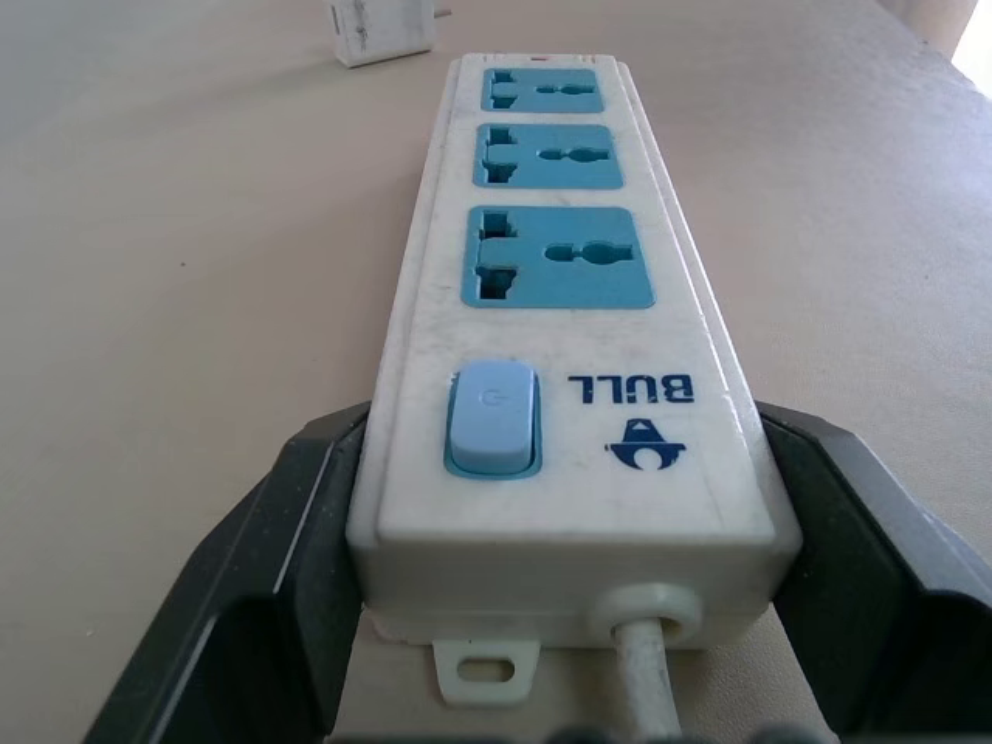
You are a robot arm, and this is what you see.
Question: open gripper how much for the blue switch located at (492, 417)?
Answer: 1.2 cm.

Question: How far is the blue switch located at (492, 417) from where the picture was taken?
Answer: 7.9 cm.

